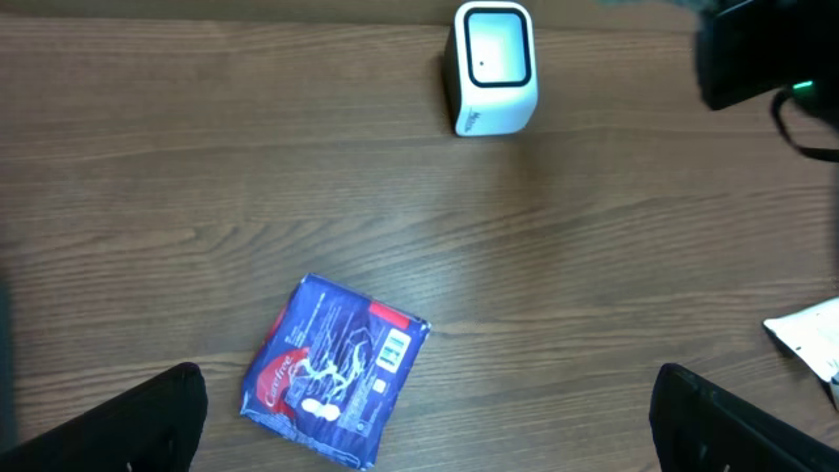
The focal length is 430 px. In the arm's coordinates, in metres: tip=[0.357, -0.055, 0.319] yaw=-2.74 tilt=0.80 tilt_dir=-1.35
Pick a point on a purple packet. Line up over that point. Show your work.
Purple packet: pixel (333, 361)
Where the gripper would land: (356, 383)
Gap right in the picture ≈ -0.020 m
Gap up in the picture ≈ 0.017 m
Picture right, in the arm's axes = (cos(yaw), sin(yaw)) = (cos(-2.74), sin(-2.74)) = (-0.920, -0.391)
Picture up, in the arm's axes = (-sin(yaw), cos(yaw)) = (0.391, -0.920)
Move = gap right × picture right + gap up × picture up = -0.020 × (-0.920, -0.391) + 0.017 × (0.391, -0.920) = (0.025, -0.008) m
New position = tip + move = (0.357, -0.055) + (0.025, -0.008) = (0.382, -0.063) m
Distance to move = √(0.025² + (-0.008)²) = 0.026 m
Lined up before the move (within 0.02 m)? 0.026 ≥ 0.02, so no
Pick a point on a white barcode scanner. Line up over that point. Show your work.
White barcode scanner: pixel (490, 51)
Where the gripper would land: (356, 383)
Gap right in the picture ≈ 0.119 m
Gap up in the picture ≈ 0.334 m
Picture right, in the arm's axes = (cos(yaw), sin(yaw)) = (cos(-2.74), sin(-2.74)) = (-0.920, -0.391)
Picture up, in the arm's axes = (-sin(yaw), cos(yaw)) = (0.391, -0.920)
Move = gap right × picture right + gap up × picture up = 0.119 × (-0.920, -0.391) + 0.334 × (0.391, -0.920) = (0.021, -0.354) m
New position = tip + move = (0.357, -0.055) + (0.021, -0.354) = (0.378, -0.409) m
Distance to move = √(0.021² + (-0.354)²) = 0.355 m
Lined up before the move (within 0.02 m)? 0.355 ≥ 0.02, so no
